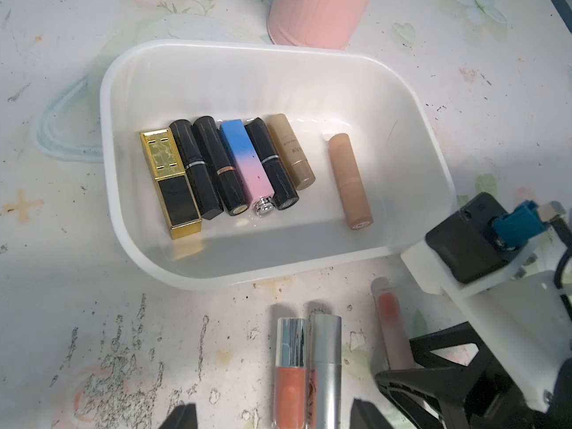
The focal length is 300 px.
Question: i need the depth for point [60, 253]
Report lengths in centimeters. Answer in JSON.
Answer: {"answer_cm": 19.7}

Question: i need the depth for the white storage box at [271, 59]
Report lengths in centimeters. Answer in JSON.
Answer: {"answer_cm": 24.7}

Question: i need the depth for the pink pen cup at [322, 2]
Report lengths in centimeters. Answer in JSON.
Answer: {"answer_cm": 28.0}

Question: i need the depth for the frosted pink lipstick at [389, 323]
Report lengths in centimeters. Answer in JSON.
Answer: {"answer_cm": 24.2}

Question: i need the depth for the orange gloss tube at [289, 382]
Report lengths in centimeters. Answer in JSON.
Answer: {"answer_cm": 19.7}

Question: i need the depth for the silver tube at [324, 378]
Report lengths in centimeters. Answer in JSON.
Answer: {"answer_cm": 20.2}

